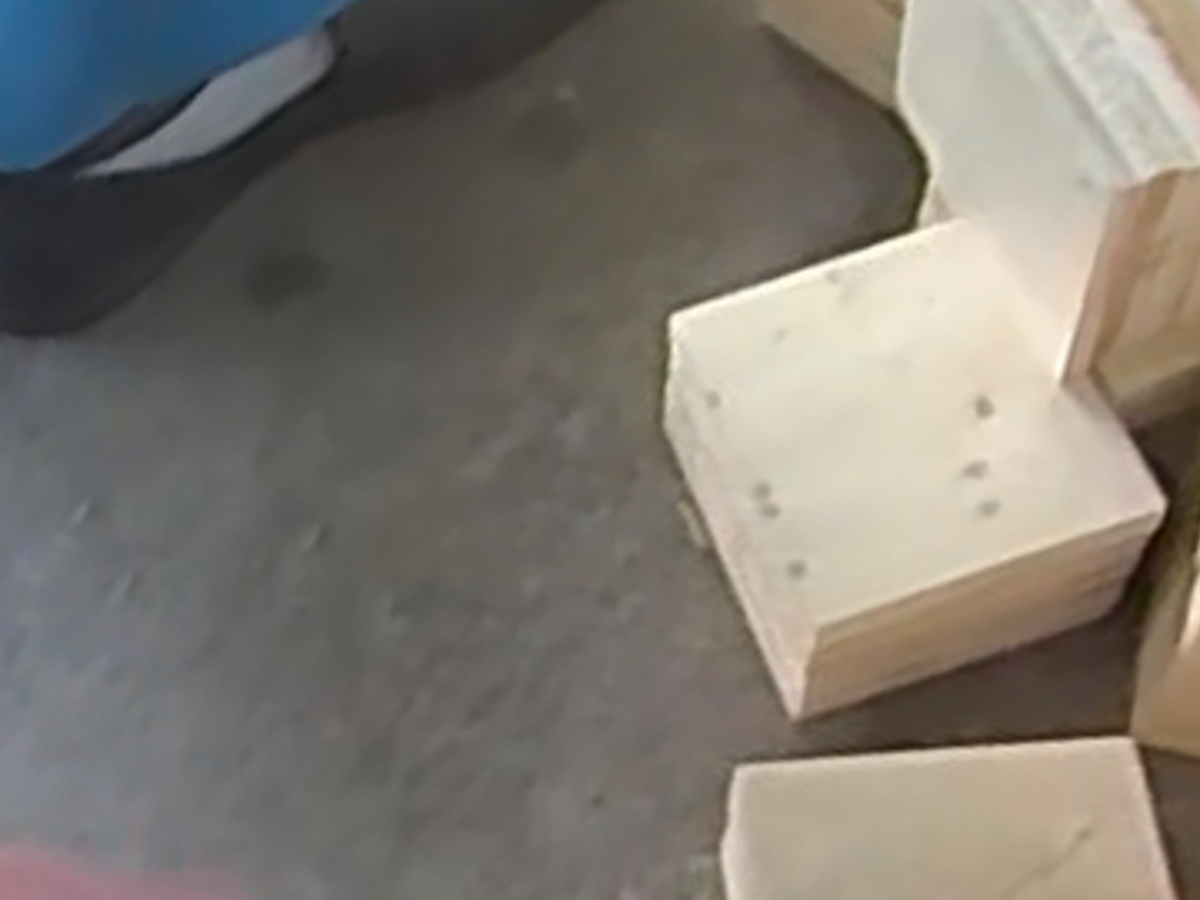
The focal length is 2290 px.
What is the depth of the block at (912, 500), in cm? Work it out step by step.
Edge pixels: (711, 550), (1112, 412)
Physical size ≈ 11.7 cm
Size in pixels = sqrt((1112 - 711)^2 + (550 - 412)^2) = 424 px
Depth = focal length * physical size / size in pixels = 2290 * 11.7 / 424 = 63.2 cm
